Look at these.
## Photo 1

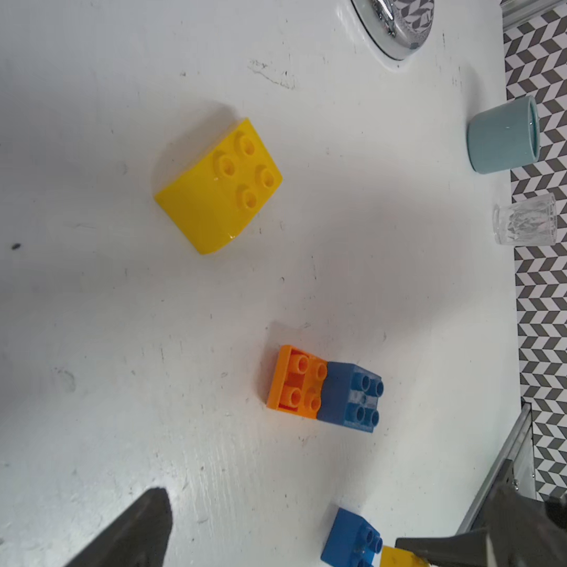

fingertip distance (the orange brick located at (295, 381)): 9.9 centimeters
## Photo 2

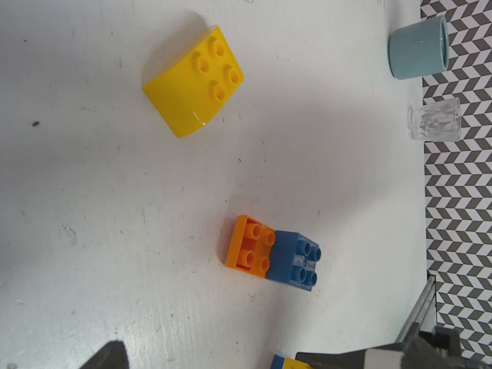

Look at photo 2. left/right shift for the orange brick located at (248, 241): 0.2 centimeters to the right
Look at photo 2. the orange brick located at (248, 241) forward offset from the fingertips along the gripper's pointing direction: 9.7 centimeters
